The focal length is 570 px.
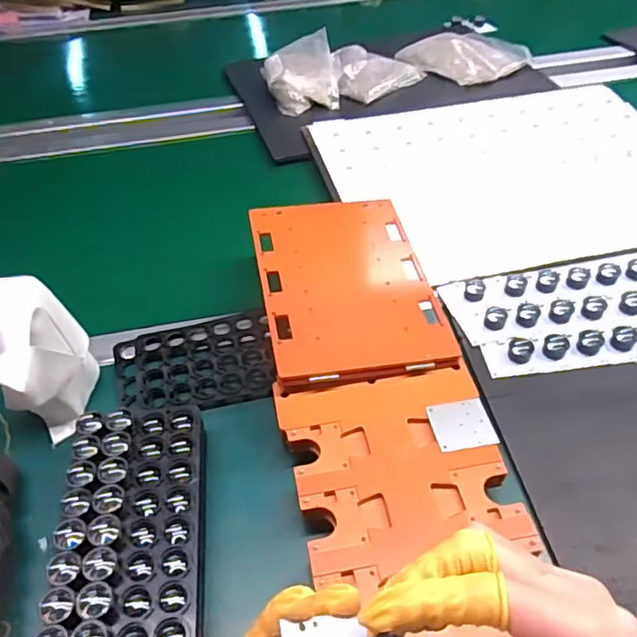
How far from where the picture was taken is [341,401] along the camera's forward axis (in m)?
0.478

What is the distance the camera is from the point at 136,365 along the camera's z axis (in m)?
0.546

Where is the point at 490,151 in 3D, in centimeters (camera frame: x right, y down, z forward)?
(23.6, -22.9, 80.3)

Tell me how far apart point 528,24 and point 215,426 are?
1.313 metres

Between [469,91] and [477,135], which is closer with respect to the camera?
[477,135]

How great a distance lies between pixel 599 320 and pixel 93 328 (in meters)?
0.777

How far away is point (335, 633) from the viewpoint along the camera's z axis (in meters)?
0.229

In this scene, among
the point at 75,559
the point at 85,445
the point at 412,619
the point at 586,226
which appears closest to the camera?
the point at 412,619

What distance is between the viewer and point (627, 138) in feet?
2.691

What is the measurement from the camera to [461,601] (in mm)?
200

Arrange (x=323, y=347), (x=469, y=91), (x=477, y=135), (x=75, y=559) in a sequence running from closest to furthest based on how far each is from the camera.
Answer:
(x=75, y=559) < (x=323, y=347) < (x=477, y=135) < (x=469, y=91)

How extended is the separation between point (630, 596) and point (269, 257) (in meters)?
0.408

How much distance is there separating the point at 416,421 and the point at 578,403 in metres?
0.162

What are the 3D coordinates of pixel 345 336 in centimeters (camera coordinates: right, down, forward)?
(2.4, 1.6, 50.2)

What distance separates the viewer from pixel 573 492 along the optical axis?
455 millimetres

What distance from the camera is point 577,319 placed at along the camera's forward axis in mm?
571

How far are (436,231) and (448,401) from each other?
0.291m

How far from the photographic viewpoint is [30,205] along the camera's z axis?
2.893 ft

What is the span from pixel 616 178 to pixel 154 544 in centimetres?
71.9

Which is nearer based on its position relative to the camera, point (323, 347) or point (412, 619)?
point (412, 619)

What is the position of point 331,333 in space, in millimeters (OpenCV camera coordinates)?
(11, 14, 504)

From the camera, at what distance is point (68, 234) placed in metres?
0.914

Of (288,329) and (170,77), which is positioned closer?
(288,329)
